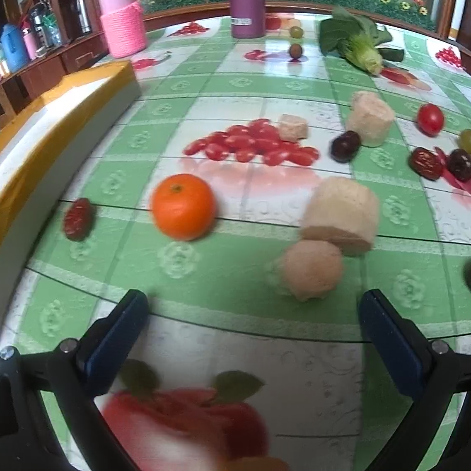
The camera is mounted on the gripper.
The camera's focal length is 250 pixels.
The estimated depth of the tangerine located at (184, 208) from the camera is 11.7 centimetres.
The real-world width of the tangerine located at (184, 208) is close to 3.2 centimetres.
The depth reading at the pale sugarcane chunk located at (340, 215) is 10.5 centimetres.
